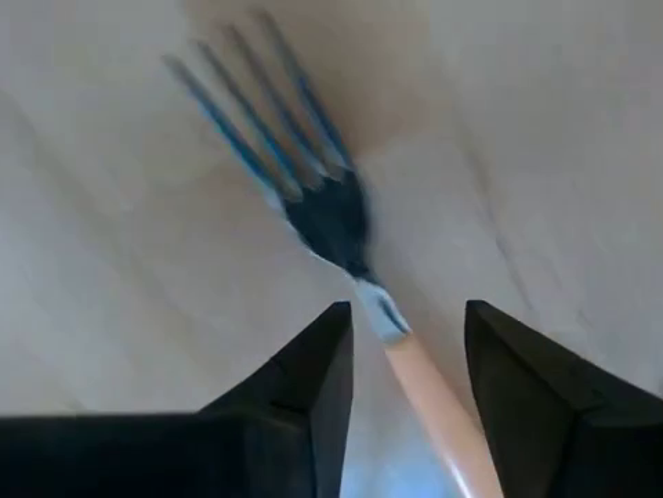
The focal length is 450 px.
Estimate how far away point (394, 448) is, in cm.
15.5
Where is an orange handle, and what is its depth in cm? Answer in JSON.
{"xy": [453, 433], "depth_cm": 14.9}
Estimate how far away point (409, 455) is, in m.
0.157
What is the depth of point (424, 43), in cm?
10.5
